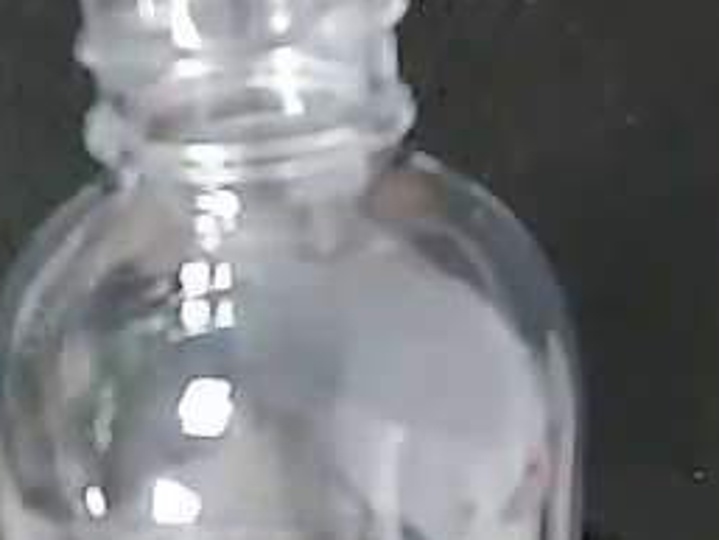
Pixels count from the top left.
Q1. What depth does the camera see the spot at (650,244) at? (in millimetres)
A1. I'd say 177 mm.

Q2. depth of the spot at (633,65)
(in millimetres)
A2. Close to 168 mm.

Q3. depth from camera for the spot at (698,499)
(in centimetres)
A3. About 19.2 cm.

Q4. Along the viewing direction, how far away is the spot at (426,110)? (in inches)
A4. 6.6 in or so.

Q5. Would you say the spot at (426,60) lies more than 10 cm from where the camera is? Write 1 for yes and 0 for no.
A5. 1

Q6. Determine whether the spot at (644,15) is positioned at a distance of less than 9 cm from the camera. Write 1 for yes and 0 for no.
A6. 0

